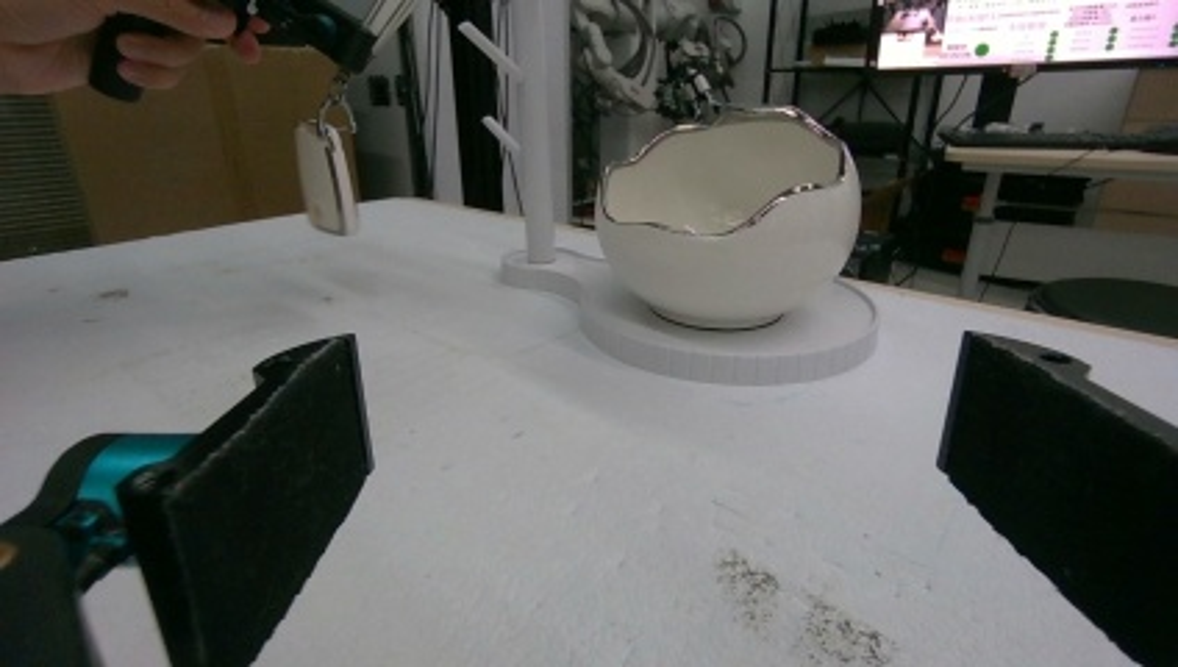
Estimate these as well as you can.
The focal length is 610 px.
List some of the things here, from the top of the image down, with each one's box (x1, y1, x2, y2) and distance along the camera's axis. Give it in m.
- white stand: [464, 0, 878, 386]; 0.306 m
- cardboard box: [808, 44, 867, 67]; 2.745 m
- cardboard box: [53, 47, 336, 245]; 1.254 m
- cardboard box: [1095, 69, 1178, 236]; 1.811 m
- white ceramic bowl: [597, 108, 861, 328]; 0.348 m
- cardboard box: [858, 178, 911, 233]; 2.191 m
- black stool: [1025, 278, 1178, 339]; 0.918 m

